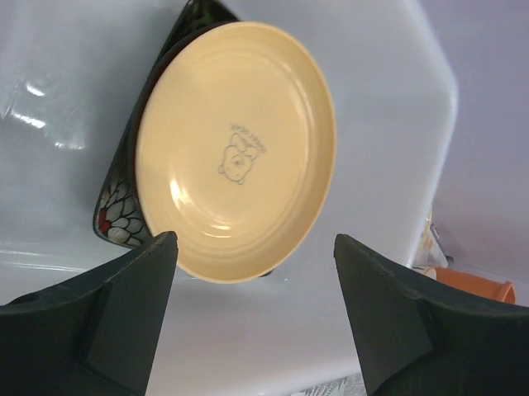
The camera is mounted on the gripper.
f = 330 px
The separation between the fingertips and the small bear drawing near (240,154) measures 13 cm.
